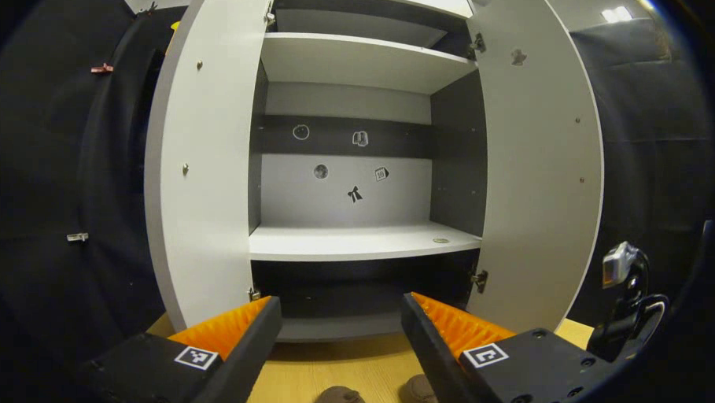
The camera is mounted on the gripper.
closest between the spot at (x=408, y=100) and the spot at (x=495, y=292): the spot at (x=495, y=292)
depth to the spot at (x=218, y=91): 20.5 centimeters
nearer of the spot at (x=241, y=149) and the spot at (x=491, y=139): the spot at (x=241, y=149)
Euclidean distance the spot at (x=218, y=91) to the spot at (x=408, y=100): 59.6 centimeters
camera depth of the spot at (x=321, y=104): 63.5 centimeters
estimated depth of the spot at (x=372, y=148): 67.6 centimeters
line length the spot at (x=495, y=292) to the spot at (x=491, y=139): 35.2 centimeters
line length the spot at (x=321, y=104) to the spot at (x=241, y=149): 38.5 centimeters
